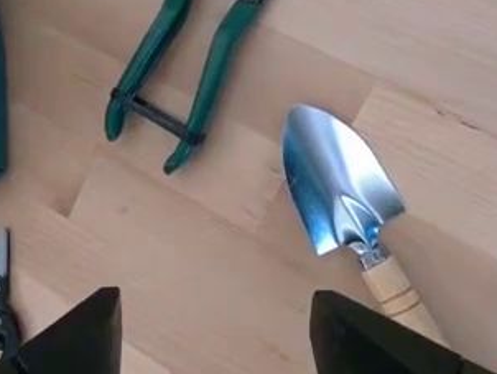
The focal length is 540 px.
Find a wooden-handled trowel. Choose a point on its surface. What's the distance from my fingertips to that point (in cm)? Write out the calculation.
Where the fingertips would meet: at (223, 313), depth ≈ 10.9 cm
Wooden-handled trowel: at (344, 193), depth ≈ 24.6 cm
Ahead = object depth - fingertip depth = 24.6 - 10.9 = 13.7 cm
Right of the fingertips ≈ 6.9 cm
Down from the fingertips ≈ -3.2 cm
Total distance = √(ahead² + right² + down²) = √(13.7² + 6.9² + (-3.2)²) = 15.7 cm
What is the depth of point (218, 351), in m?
0.291
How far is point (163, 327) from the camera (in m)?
0.301
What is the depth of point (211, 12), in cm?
26.3
